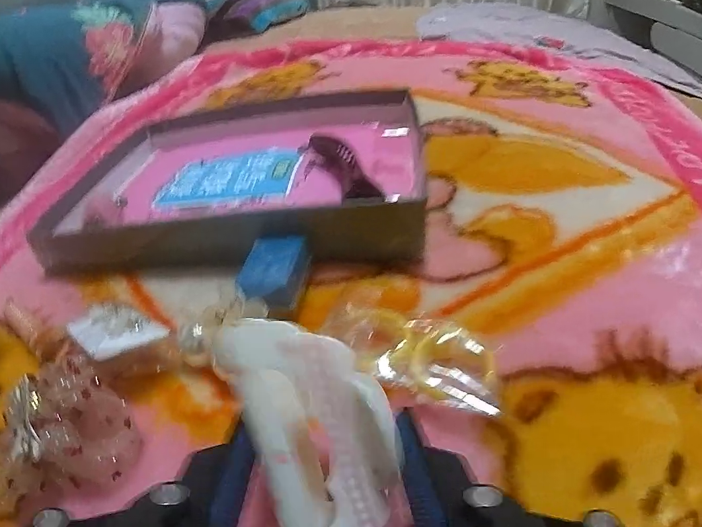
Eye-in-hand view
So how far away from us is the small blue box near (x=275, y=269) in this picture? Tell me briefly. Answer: About 8in.
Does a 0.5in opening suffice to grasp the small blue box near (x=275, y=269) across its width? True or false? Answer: False.
